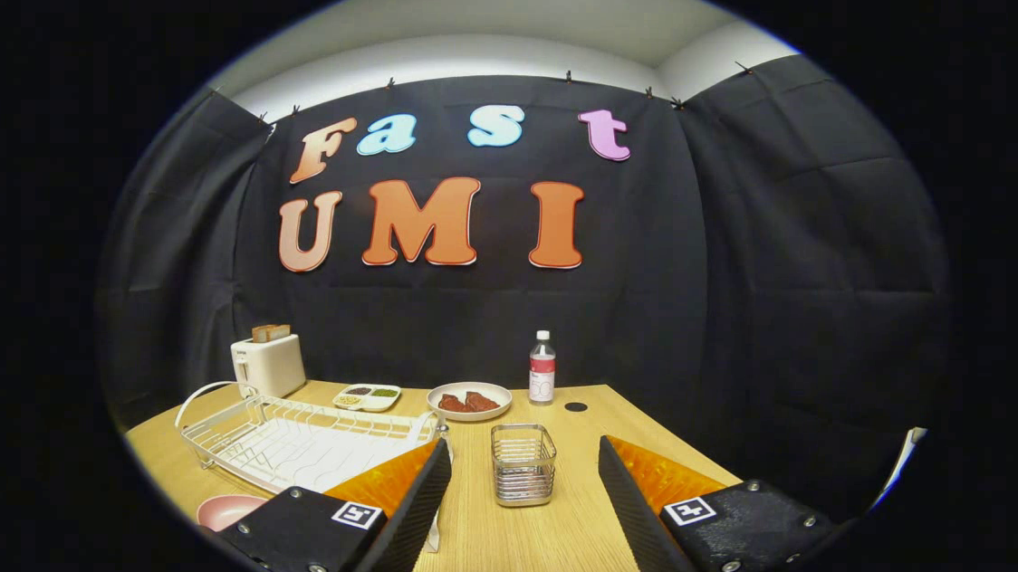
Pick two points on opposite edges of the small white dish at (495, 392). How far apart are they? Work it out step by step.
Actual size ≈ 19.6 cm
Edge pixels: (427, 401), (511, 401)
Apparent size = 511 - 427 = 84 px
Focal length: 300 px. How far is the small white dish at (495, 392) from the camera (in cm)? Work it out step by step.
Distance from the camera = focal length * actual size / apparent size = 300 * 19.6 / 84 = 70.0 cm
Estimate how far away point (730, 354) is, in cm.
76.8
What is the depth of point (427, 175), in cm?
80.0
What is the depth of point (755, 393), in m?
0.673
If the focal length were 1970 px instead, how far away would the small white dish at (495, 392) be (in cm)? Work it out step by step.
Distance from the camera = focal length * actual size / apparent size = 1970 * 19.6 / 84 = 459.7 cm
